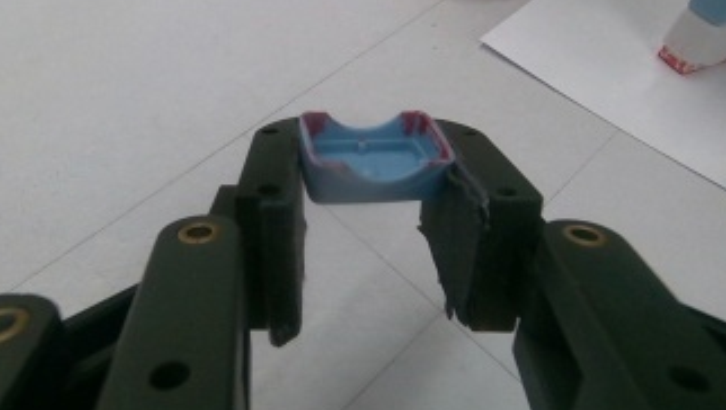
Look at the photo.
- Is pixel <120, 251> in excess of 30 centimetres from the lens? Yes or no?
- No.
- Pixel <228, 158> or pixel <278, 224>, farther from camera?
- It's pixel <228, 158>.
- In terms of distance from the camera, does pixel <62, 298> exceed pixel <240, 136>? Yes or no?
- No.
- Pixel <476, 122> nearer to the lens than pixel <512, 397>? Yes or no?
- No.
